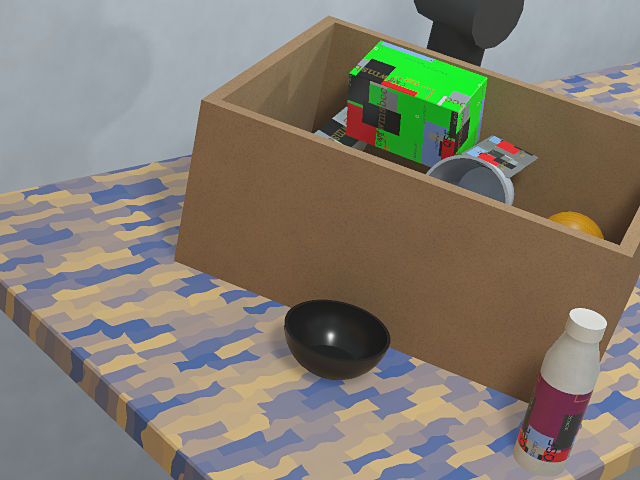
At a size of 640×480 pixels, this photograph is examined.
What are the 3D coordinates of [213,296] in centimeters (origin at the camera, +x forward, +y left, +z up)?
(125.9, 9.8, -5.2)

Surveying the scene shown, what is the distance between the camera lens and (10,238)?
127.6cm

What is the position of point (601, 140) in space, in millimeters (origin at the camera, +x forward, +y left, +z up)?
(1390, -287, 101)

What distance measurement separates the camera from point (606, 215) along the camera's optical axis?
1420mm

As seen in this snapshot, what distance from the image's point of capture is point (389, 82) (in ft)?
4.395

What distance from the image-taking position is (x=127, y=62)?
1612 millimetres

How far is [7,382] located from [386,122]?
2.196ft

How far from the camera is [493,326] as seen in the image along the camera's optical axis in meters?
1.192

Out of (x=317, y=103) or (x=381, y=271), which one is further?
(x=317, y=103)

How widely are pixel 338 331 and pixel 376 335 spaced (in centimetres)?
3.8

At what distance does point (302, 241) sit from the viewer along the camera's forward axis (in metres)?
1.234

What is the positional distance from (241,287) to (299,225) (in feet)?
0.312

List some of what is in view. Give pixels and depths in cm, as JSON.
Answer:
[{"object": "bowl", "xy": [335, 338], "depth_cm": 122.2}, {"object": "box", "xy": [414, 105], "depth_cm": 133.1}]

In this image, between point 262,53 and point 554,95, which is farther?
point 262,53

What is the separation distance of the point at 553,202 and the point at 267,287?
350mm

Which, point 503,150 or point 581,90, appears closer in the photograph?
point 503,150

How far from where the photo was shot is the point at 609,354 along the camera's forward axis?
1308 mm

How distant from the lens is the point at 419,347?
1.230 meters
